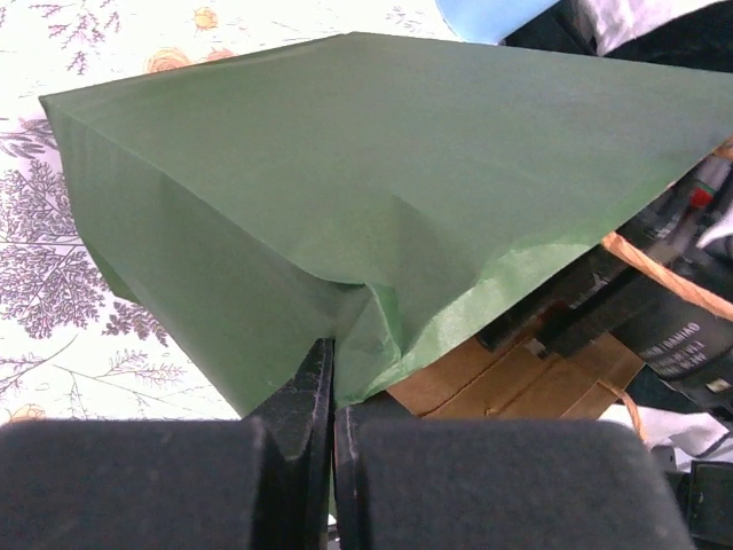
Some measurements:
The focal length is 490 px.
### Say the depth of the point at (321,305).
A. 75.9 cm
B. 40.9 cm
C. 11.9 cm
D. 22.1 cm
C

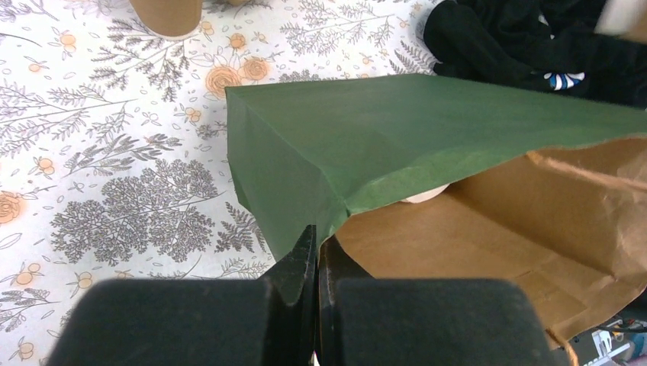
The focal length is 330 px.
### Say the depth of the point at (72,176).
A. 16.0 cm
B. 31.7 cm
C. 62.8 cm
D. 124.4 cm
B

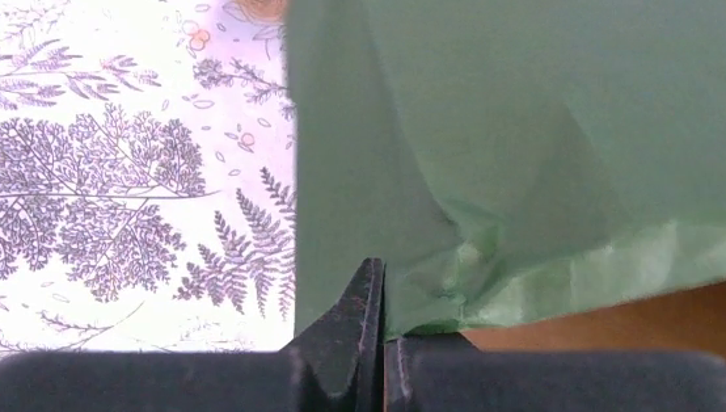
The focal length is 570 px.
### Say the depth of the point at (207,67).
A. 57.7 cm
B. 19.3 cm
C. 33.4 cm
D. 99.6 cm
C

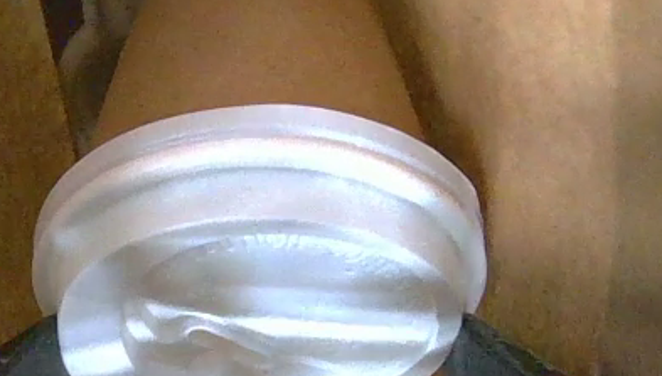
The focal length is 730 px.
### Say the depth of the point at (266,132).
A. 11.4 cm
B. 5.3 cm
A

